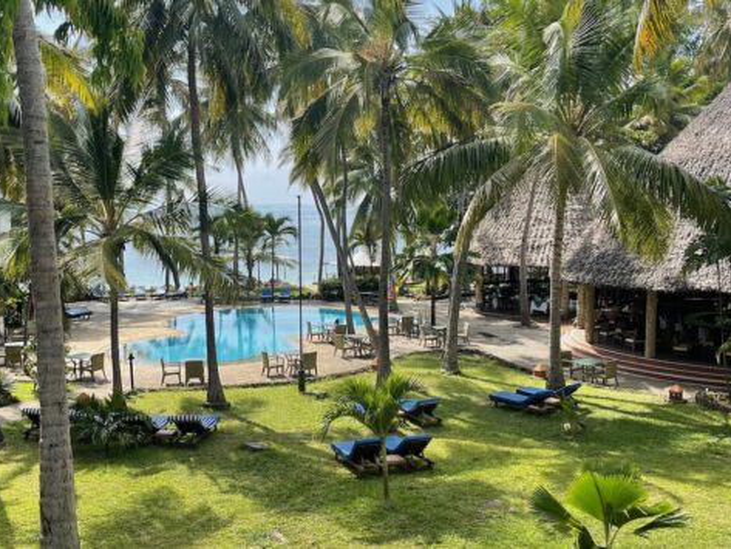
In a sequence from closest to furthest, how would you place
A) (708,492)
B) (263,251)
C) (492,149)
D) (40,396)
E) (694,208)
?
(40,396) < (708,492) < (694,208) < (492,149) < (263,251)

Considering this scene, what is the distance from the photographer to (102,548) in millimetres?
8051

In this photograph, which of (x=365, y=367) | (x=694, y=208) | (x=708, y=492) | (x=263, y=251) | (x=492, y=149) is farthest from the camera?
(x=263, y=251)

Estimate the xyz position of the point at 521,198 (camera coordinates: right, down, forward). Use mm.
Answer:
(5523, -2685, 25992)

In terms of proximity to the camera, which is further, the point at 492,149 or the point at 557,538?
the point at 492,149

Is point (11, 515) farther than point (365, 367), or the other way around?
point (365, 367)

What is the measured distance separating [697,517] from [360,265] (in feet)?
95.0

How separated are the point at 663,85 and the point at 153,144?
9.91 m

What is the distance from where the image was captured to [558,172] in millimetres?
12981

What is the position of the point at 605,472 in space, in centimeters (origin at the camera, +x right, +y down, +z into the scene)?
(190, 157, 585)

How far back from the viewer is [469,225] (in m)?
14.4

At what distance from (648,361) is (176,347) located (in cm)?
1547

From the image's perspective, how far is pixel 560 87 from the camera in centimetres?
1332

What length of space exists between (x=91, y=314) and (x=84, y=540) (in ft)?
82.9

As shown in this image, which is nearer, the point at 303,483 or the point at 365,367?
the point at 303,483

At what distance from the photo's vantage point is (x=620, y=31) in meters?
14.3

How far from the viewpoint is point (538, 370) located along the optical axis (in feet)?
58.7

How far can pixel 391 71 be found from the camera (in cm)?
1573

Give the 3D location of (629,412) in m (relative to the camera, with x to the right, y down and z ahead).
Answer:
(5.21, 2.72, 14.54)

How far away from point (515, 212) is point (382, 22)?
1282 centimetres

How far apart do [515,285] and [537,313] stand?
2.22m

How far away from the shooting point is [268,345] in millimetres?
26385

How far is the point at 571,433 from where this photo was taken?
13.0 meters
